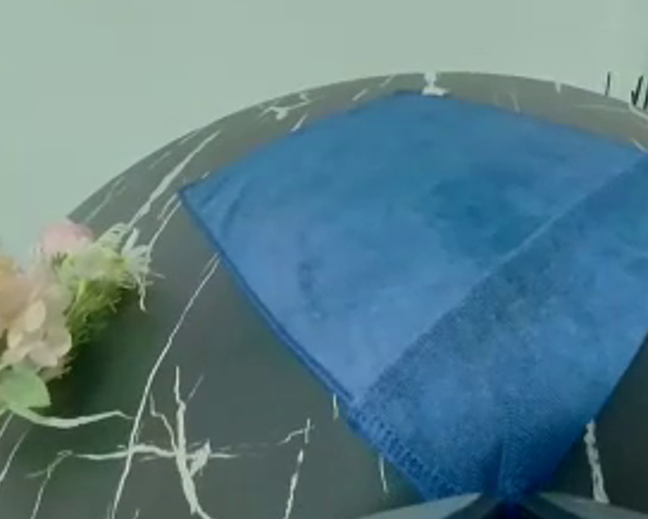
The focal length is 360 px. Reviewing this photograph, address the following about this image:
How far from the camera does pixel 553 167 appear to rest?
217 millimetres

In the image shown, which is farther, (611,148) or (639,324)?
(611,148)

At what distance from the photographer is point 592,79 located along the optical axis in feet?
2.889

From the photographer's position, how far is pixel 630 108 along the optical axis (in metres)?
0.294

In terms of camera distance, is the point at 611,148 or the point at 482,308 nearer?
the point at 482,308

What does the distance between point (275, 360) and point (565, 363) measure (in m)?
0.130

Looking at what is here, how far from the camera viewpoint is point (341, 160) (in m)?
0.314

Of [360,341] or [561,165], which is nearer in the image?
[360,341]

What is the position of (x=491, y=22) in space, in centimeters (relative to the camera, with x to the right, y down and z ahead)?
(36.3, -63.5, 80.4)

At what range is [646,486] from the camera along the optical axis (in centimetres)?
6.7

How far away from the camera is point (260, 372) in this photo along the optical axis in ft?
0.564

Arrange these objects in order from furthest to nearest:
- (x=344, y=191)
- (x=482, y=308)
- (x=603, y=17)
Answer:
(x=603, y=17), (x=344, y=191), (x=482, y=308)

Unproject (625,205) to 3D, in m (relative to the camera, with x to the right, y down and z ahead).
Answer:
(0.165, -0.039, 0.157)

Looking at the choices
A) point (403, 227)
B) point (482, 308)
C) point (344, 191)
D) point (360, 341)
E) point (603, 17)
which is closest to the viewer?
point (482, 308)

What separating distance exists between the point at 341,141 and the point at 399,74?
0.291m

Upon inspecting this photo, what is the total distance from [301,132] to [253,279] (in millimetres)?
236

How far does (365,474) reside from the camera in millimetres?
116

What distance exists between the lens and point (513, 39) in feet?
2.715

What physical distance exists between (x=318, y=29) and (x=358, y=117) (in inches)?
21.51

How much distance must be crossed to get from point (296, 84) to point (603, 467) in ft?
3.032

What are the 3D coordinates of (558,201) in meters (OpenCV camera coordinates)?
(0.135, -0.041, 0.186)

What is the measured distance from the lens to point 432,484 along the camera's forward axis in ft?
0.353

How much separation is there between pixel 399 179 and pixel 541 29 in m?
0.953
